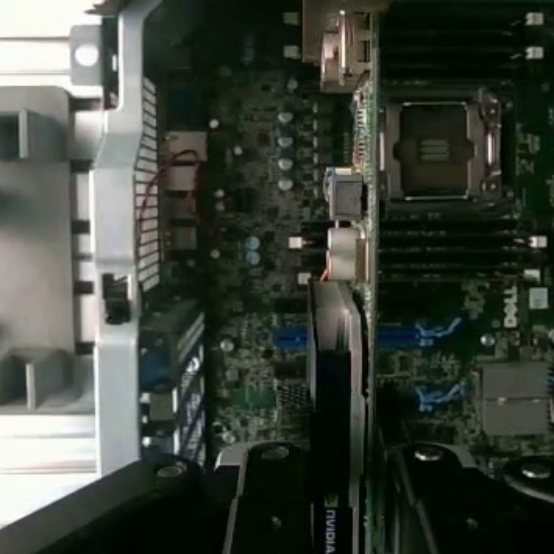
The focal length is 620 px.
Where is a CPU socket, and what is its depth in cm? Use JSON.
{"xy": [440, 142], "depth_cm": 38.3}
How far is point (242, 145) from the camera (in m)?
0.38
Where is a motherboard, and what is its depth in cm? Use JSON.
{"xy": [509, 125], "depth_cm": 38.7}
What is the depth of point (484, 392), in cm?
38.9
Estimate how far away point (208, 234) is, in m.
0.38
